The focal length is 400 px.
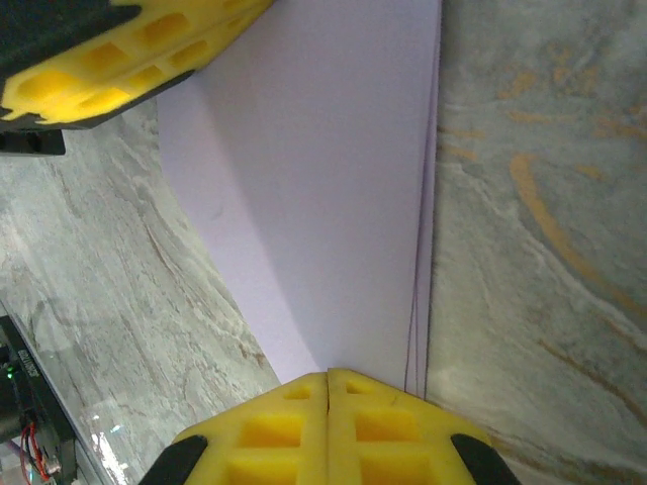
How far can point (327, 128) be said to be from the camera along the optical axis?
0.279 feet

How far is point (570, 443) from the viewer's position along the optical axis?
0.062 m

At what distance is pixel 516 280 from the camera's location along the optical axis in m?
0.064

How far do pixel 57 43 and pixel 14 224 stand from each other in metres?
0.328

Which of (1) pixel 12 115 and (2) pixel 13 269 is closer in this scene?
(1) pixel 12 115

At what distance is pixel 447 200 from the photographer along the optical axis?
70 mm

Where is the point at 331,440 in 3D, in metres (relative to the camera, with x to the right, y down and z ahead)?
(0.001, 0.031, 0.062)

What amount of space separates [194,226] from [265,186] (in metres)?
0.039

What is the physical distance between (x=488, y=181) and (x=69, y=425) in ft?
1.185

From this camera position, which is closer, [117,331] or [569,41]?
[569,41]

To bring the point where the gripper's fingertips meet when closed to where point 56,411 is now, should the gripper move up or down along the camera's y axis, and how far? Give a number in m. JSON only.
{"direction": "down", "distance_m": 0.100}

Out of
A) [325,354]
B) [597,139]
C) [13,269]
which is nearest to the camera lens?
[597,139]

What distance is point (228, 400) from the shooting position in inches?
5.19

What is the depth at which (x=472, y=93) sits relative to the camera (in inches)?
2.51

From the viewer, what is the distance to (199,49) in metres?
0.093

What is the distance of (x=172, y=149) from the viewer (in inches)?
5.10

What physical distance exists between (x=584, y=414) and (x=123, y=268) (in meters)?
0.174

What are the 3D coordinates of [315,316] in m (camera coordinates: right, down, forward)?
(-0.002, 0.018, 0.097)

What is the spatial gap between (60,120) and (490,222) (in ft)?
0.315

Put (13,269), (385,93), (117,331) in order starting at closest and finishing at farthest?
(385,93) → (117,331) → (13,269)

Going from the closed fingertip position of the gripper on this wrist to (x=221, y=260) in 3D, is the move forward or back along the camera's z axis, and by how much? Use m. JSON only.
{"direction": "forward", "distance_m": 0.027}

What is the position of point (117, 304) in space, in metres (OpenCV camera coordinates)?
(-0.099, 0.030, 0.188)

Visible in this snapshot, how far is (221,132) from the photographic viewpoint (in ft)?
0.361

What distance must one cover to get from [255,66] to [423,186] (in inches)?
2.10

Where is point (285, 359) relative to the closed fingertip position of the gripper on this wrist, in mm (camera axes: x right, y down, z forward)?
(-12, -4, 14)

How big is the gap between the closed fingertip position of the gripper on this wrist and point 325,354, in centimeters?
0.9

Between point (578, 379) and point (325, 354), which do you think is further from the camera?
point (325, 354)
